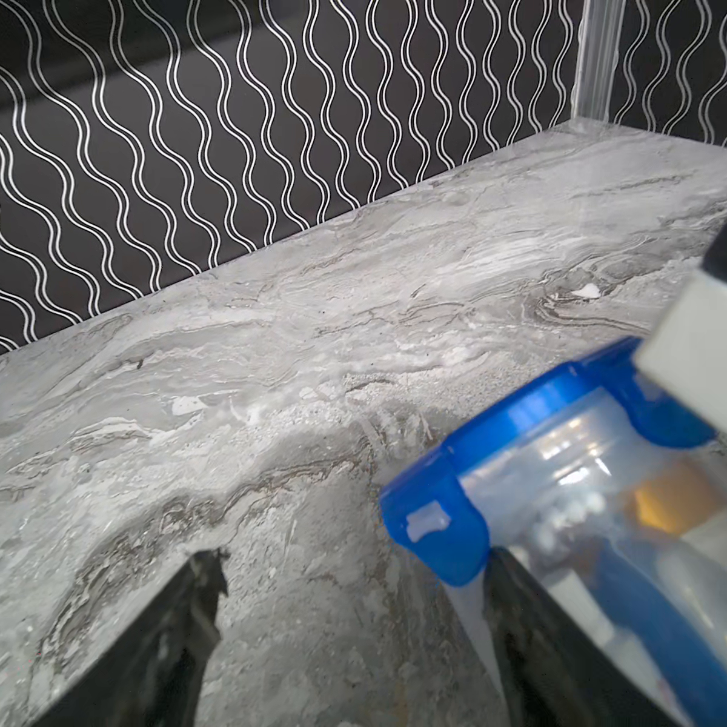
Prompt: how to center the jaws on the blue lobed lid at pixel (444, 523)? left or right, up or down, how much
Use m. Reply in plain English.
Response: 0.022 m to the right and 0.009 m up should do it.

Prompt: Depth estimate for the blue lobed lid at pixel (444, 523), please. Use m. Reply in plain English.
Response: Roughly 0.097 m.

